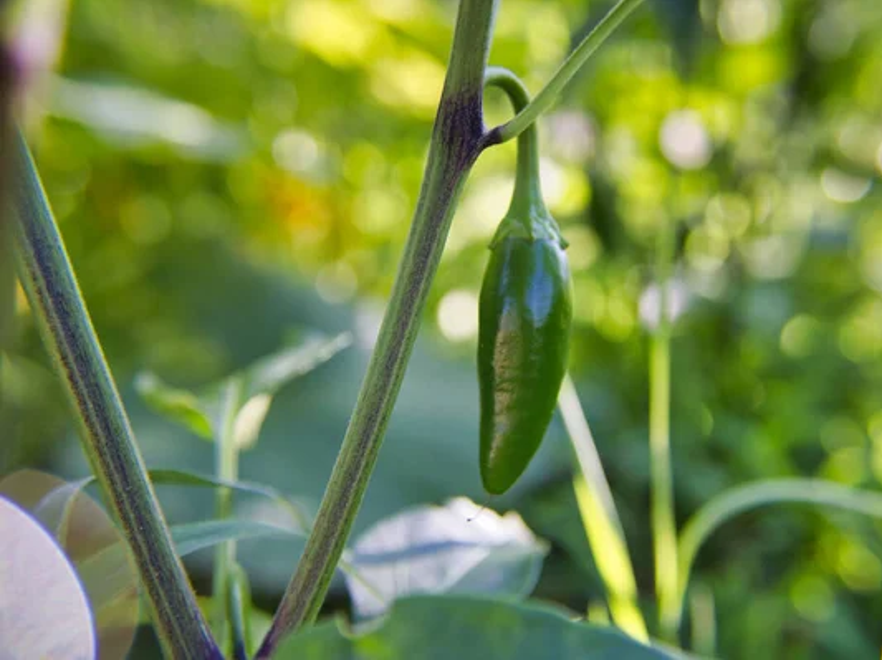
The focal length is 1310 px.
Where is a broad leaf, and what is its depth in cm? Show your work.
Location: (184, 543)
Edges: (83, 579), (301, 533)
Size in pixels = √((301 - 83)² + (579 - 533)²) = 223 px
True size ≈ 4.7 cm
Distance from the camera = focal length × true size / size in pixels = 1310 × 4.7 / 223 = 27.6 cm
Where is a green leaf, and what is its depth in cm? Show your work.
Location: (70, 493)
Edges: (33, 510), (298, 506)
Size in pixels = √((298 - 33)² + (510 - 506)²) = 265 px
True size ≈ 5.6 cm
Distance from the camera = focal length × true size / size in pixels = 1310 × 5.6 / 265 = 27.7 cm
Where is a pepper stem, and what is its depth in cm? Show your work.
Location: (525, 169)
Edges: (508, 70), (535, 237)
Size in pixels = √((535 - 508)² + (237 - 70)²) = 169 px
True size ≈ 3.4 cm
Distance from the camera = focal length × true size / size in pixels = 1310 × 3.4 / 169 = 26.4 cm
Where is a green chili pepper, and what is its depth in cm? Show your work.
Location: (520, 323)
Edges: (503, 492), (520, 85)
Size in pixels = √((520 - 503)² + (492 - 85)²) = 407 px
True size ≈ 8.2 cm
Distance from the camera = focal length × true size / size in pixels = 1310 × 8.2 / 407 = 26.4 cm
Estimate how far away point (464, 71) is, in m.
0.244
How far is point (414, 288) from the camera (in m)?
0.243
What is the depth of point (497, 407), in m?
0.267
